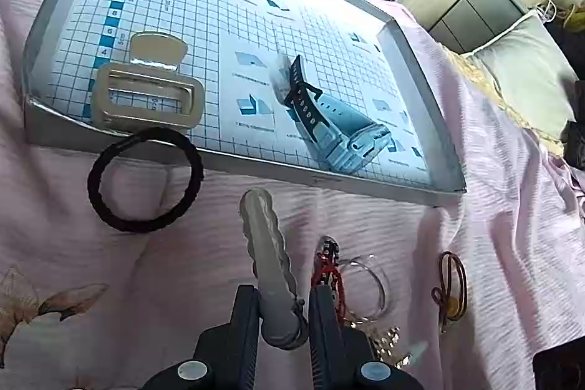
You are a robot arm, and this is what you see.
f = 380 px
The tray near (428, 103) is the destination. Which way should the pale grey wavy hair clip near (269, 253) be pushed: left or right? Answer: Right.
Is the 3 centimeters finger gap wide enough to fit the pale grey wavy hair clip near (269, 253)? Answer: Yes.
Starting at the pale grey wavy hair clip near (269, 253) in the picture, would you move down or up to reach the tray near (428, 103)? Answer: Up.
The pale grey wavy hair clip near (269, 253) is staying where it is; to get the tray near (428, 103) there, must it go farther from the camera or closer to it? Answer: Closer.
